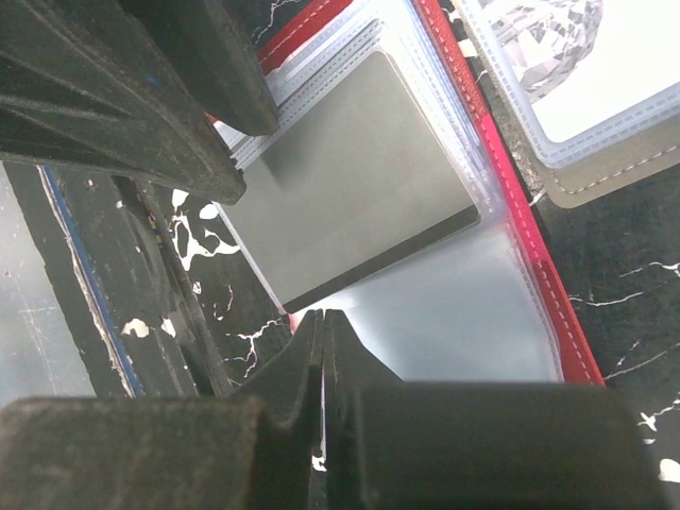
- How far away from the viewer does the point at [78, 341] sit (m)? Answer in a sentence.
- The point at [78, 341] is at a depth of 0.319 m.
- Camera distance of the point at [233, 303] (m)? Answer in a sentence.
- The estimated depth of the point at [233, 303] from the camera is 0.216 m.
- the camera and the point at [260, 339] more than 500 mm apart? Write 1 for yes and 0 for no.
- 0
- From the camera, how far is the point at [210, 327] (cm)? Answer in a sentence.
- The distance from the camera to the point at [210, 327] is 23.1 cm.
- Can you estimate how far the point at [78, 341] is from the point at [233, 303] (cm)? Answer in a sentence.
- The real-world distance between the point at [233, 303] and the point at [78, 341] is approximately 17.4 cm.
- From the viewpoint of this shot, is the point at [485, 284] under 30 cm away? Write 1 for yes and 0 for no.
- 1
